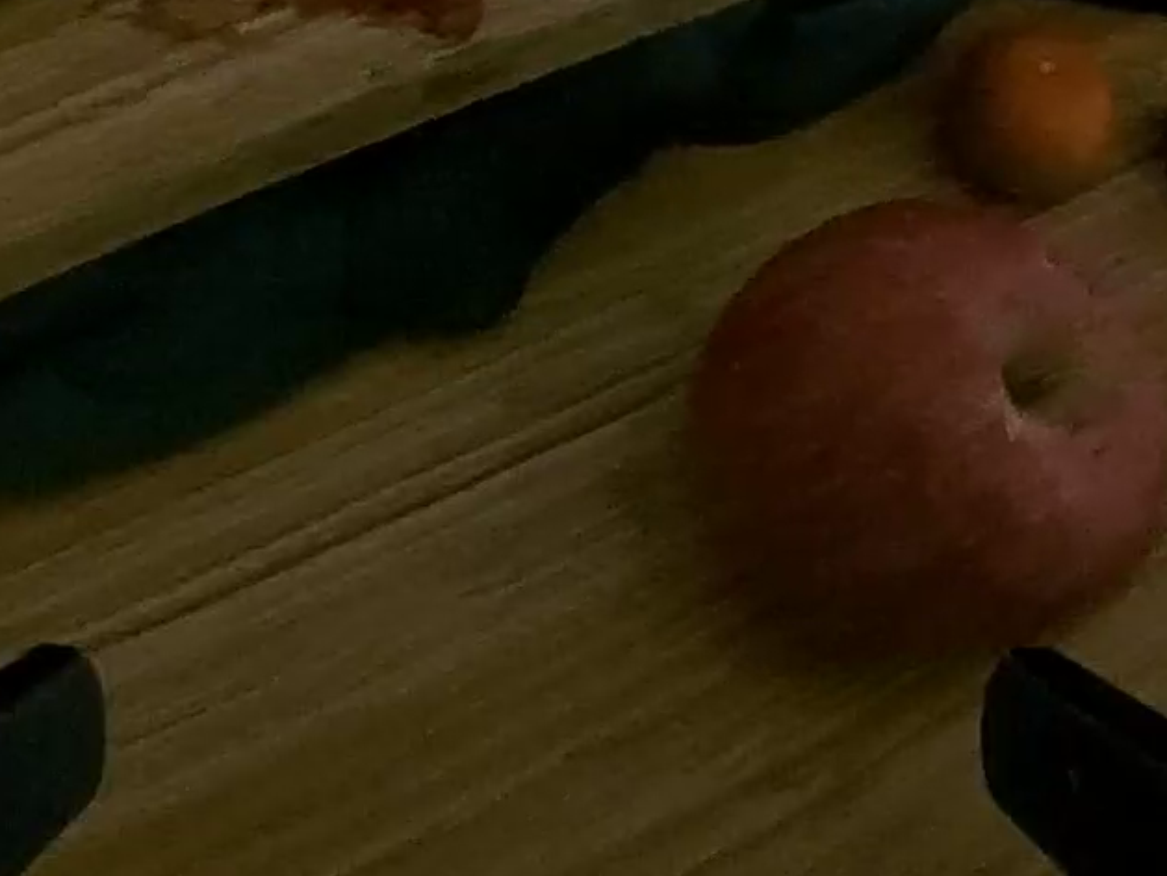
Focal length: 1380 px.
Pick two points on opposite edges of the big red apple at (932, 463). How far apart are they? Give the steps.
Physical size: about 6.3 cm
Edge pixels: (895, 200), (960, 652)
Size in pixels = sqrt((960 - 895)^2 + (652 - 200)^2) = 457 px
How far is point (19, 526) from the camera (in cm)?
21.8
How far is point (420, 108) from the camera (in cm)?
18.8
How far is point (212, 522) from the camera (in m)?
0.219
